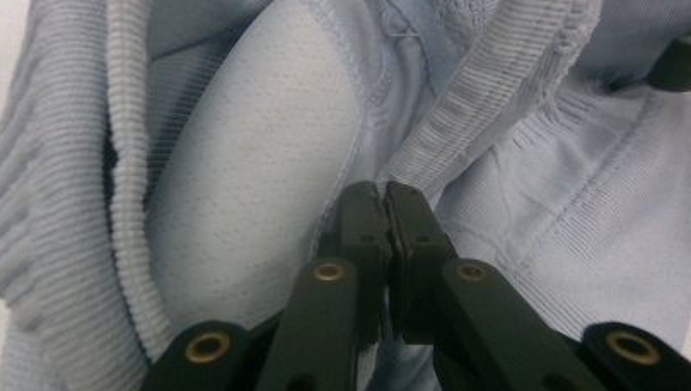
What distance is the crumpled pale blue knit garment at pixel [238, 198] from the camera at? A rough figure will do. -> The depth is 89 mm.
What distance is the spot at [251, 33] from the camera at? A rough figure will do. -> The depth is 102 mm.
What distance is the spot at [108, 209] from the camera at? A rough figure will do. -> The depth is 70 mm.
What distance is the spot at [393, 287] from the camera at? A rough figure will do. -> The depth is 82 mm.
What distance is the spot at [118, 335] from the camera at? A rough figure will do. -> The depth is 67 mm.
What distance is the spot at [277, 227] from the camera at? A rough figure will do. -> The depth is 93 mm.
